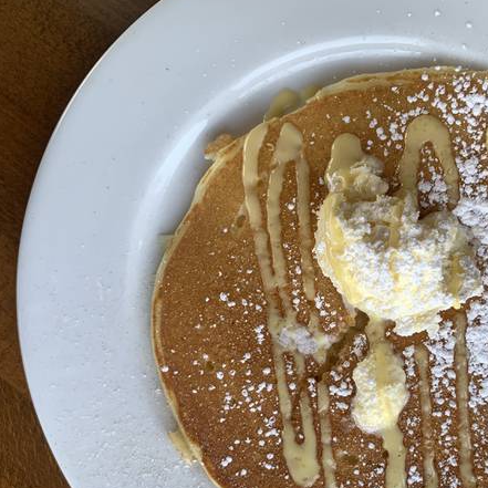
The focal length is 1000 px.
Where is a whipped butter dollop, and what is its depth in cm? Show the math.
Pixel: (391, 245)
Edges: (329, 165), (444, 309)
Size in the image = sqrt((444 - 329)**2 + (309 - 165)**2) = 184 px
True size ~ 6.6 cm
Distance = focal length * true size / size in the image = 1000 * 6.6 / 184 = 35.9 cm
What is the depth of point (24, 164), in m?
0.389
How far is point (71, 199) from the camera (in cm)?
37.6
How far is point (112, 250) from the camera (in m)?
0.382
